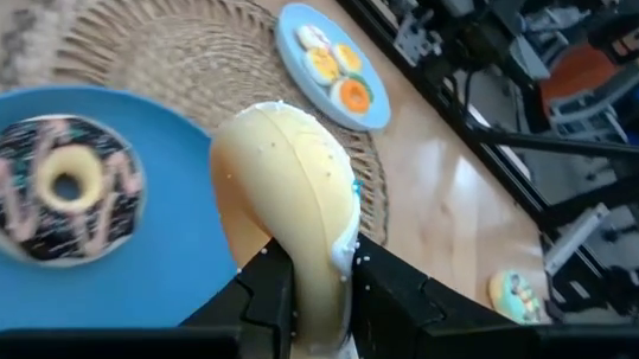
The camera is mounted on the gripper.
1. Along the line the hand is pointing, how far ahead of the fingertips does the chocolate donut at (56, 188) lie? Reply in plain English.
About 8.7 cm along the axis.
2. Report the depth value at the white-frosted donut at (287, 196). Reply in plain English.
That's 8.7 cm.
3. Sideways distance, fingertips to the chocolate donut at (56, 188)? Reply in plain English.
It comes to 12.6 cm to the left.
